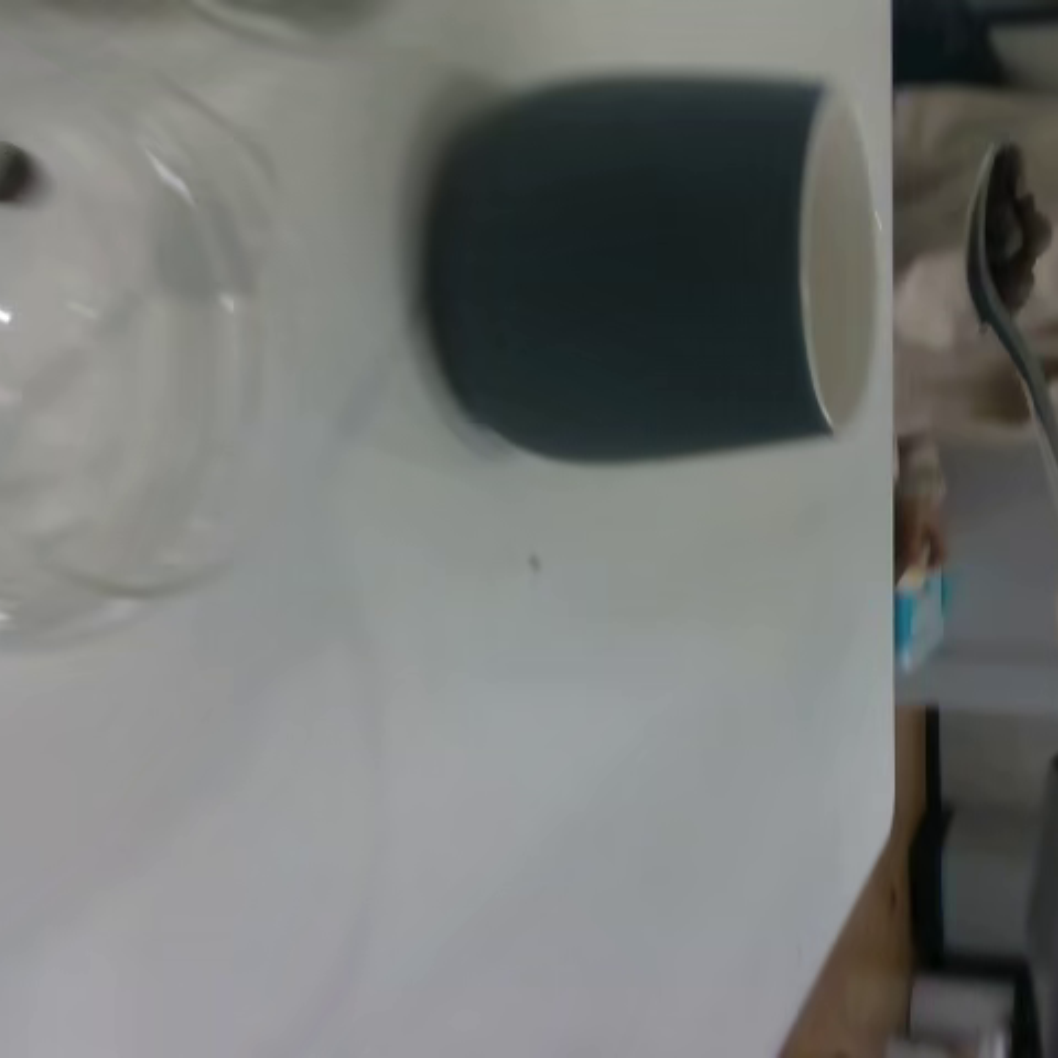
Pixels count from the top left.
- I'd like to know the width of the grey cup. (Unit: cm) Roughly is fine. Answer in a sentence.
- Width-wise, the grey cup comes in at 11 cm.
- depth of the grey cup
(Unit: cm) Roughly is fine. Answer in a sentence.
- The grey cup lies at roughly 28 cm from the camera.
